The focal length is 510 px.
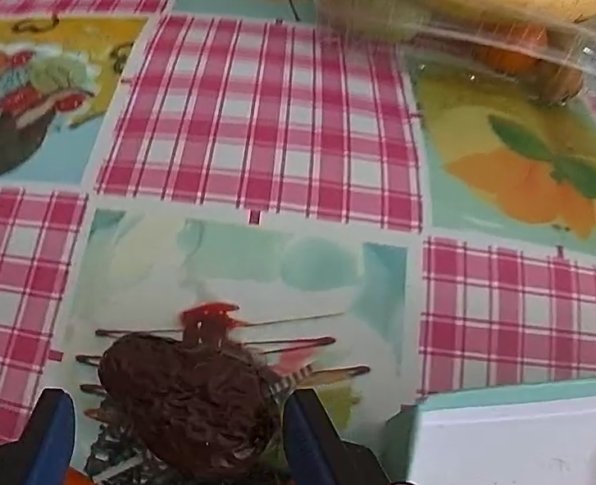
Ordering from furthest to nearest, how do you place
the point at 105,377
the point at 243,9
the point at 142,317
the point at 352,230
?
the point at 243,9 > the point at 352,230 > the point at 142,317 > the point at 105,377

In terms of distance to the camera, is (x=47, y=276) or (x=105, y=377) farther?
(x=47, y=276)

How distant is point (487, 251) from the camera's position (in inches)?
7.10

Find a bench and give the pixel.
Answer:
[259, 135]

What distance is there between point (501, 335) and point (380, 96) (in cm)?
11.3

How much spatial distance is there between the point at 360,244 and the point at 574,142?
136 millimetres

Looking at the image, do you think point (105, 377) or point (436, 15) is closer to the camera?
point (105, 377)

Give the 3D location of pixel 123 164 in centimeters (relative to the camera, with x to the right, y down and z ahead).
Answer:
(-6.6, -3.0, 18.2)

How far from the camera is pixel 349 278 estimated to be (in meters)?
0.171

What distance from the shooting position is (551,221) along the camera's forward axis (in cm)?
19.1

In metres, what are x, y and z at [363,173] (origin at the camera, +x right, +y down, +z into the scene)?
(0.025, -0.026, 0.189)

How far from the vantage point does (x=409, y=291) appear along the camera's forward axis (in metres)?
0.171

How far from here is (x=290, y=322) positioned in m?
0.162

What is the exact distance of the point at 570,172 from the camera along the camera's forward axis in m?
0.209

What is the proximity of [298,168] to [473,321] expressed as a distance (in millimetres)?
84

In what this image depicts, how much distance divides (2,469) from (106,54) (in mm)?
200

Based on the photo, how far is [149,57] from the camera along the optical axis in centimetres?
21.6

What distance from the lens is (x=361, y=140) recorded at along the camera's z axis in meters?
0.198
